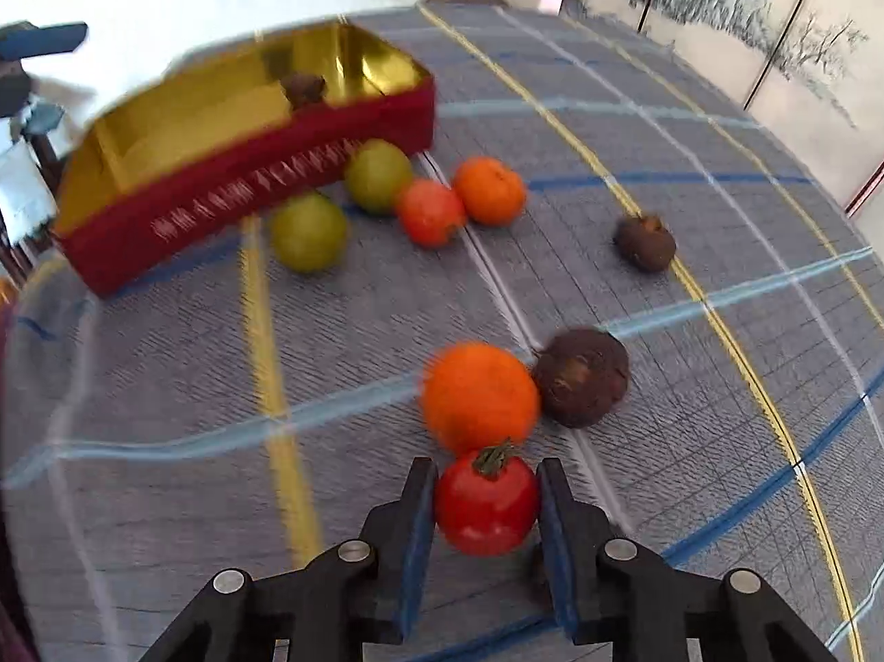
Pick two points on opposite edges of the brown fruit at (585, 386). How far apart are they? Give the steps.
Real size: about 3.7 cm
Endpoints: (568, 328), (597, 423)
Size in pixels = sqrt((597 - 568)^2 + (423 - 328)^2) = 99 px
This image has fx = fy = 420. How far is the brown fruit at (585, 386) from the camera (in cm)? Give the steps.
Depth = focal length * real size / size in pixels = 420 * 3.7 / 99 = 15.7 cm
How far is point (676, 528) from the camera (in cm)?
15.0
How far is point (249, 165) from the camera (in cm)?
16.8
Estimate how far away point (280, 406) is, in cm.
15.1
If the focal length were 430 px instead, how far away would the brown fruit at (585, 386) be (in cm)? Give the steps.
Depth = focal length * real size / size in pixels = 430 * 3.7 / 99 = 16.1 cm
